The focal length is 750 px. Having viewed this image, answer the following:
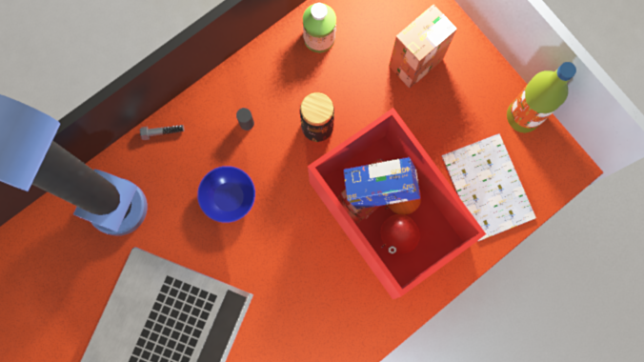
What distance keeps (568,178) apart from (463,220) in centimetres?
30.1

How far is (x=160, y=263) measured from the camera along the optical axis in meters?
1.542

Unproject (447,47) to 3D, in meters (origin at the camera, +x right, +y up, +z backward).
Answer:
(0.260, 0.278, -1.549)

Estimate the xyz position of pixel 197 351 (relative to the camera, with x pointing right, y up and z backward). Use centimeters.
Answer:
(-24.8, -34.2, -150.9)

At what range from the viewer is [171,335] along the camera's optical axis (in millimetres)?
1514

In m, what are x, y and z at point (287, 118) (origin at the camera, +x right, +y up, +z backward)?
(-0.074, 0.133, -1.611)

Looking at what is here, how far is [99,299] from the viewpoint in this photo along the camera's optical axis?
5.057 ft

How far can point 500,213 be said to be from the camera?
1.562 meters

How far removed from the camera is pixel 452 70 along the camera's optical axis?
1.631 m

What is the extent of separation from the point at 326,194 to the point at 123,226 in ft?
1.392

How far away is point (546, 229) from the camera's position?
2.234 metres

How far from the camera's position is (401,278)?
60.77 inches

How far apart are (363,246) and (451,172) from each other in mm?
291

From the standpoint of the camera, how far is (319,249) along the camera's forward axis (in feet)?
5.114

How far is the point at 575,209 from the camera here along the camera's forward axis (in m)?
2.245

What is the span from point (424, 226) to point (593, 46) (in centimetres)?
113.8
